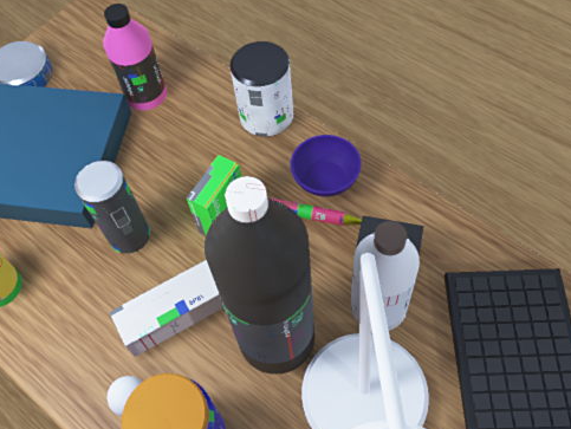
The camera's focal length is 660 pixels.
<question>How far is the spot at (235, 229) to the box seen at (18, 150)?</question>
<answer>0.482 metres</answer>
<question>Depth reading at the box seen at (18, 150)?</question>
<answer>0.853 metres</answer>
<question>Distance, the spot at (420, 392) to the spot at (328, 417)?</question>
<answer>0.101 metres</answer>
